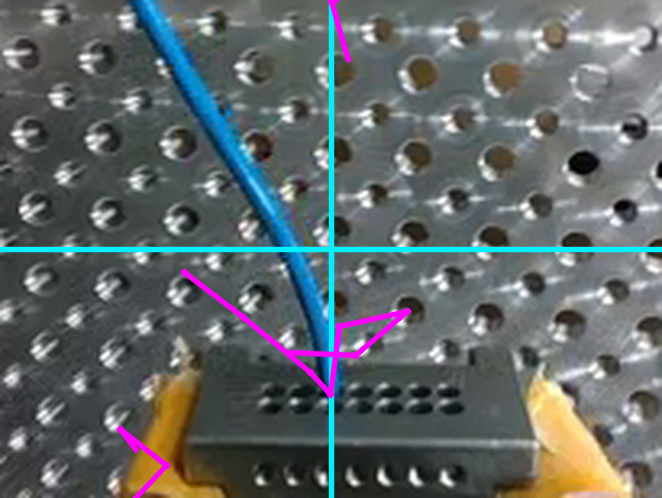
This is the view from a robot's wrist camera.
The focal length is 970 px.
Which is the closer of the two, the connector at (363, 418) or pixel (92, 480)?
The connector at (363, 418).
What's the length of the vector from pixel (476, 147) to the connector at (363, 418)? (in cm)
13.4 centimetres.
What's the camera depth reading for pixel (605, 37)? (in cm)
22.1 centimetres.
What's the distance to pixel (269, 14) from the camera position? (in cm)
23.4 centimetres.
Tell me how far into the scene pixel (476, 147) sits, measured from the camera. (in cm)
23.4 centimetres.
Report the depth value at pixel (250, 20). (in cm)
23.5 centimetres.
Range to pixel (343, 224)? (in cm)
25.0 centimetres.
